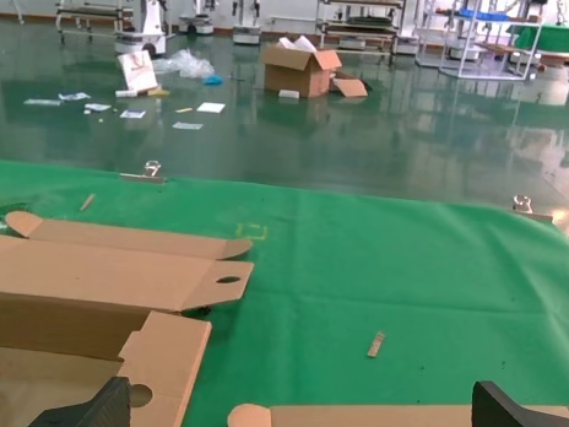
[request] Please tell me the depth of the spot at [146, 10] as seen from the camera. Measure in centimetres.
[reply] 467.6 cm.
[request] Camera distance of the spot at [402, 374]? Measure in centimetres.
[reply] 43.0 cm.
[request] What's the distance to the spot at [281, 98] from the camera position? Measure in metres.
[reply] 4.028 m.
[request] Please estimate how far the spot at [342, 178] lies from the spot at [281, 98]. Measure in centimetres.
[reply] 159.4 cm.
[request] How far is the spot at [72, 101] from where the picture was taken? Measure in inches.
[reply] 138.8 in.
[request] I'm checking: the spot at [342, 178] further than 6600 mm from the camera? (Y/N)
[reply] N.
